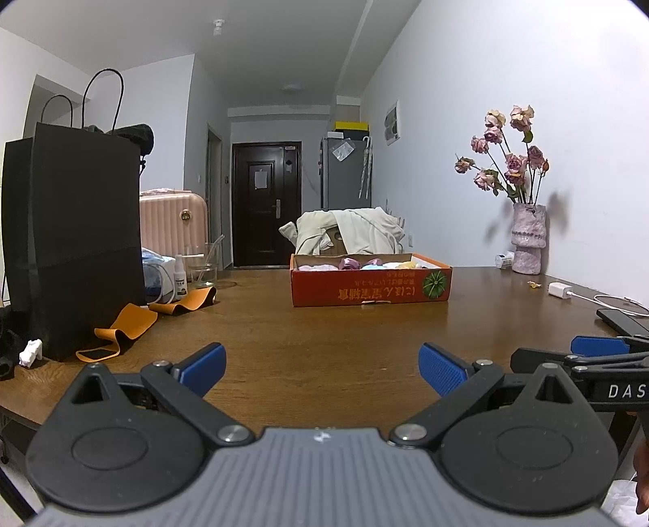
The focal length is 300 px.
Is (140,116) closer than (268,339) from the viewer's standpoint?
No

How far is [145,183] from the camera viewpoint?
2636 mm

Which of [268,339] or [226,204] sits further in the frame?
[226,204]

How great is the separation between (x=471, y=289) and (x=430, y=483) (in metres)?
0.731

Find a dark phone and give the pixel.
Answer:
(623,322)

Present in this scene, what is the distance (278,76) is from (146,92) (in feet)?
5.516

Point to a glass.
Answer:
[203, 265]

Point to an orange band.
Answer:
(130,328)

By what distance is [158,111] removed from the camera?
8.214 feet

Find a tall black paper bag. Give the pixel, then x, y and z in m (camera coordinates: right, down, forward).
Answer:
(81, 238), at (-0.354, -0.046, 0.337)

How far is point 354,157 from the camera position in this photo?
327.6cm

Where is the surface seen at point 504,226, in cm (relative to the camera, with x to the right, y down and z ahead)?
(77.1, -19.1, 112.5)

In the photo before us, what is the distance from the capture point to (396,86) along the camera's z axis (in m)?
2.268

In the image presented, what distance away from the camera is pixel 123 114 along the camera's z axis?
2.438 metres

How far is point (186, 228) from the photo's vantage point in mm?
736

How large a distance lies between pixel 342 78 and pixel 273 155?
2.010 m

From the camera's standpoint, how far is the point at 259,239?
5.063 meters

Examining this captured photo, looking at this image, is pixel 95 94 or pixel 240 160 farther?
pixel 240 160

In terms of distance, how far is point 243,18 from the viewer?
75.94 inches

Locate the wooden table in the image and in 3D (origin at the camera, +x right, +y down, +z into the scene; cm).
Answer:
[325,337], at (0.2, 9.7, 43.5)

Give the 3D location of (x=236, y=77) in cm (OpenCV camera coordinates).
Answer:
(-112.3, -247.1, 319.9)

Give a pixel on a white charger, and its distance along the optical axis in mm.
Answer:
[561, 290], 576 mm

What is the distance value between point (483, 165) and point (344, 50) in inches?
94.17
